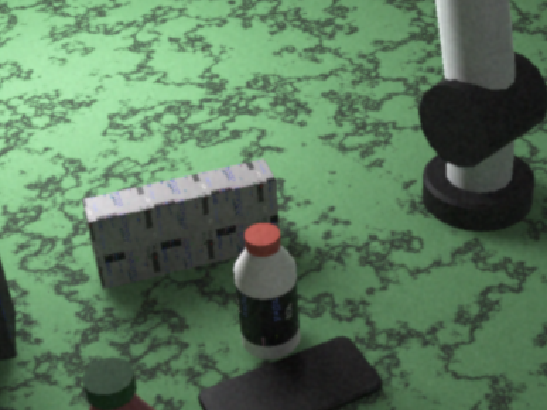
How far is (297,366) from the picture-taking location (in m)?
0.885

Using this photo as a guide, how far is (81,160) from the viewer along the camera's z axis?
46.44 inches

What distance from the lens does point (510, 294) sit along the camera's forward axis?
0.954m

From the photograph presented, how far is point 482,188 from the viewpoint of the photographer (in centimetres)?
102.4

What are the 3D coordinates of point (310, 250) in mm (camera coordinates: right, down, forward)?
(37, 46, 1024)

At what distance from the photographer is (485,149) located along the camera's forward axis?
3.152 feet

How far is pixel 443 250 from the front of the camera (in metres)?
1.011

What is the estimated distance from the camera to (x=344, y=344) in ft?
2.964

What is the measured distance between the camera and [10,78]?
134.5 cm

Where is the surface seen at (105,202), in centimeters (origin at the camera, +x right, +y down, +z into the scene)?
(-15.9, -0.2, 96.8)

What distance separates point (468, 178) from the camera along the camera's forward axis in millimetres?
1022
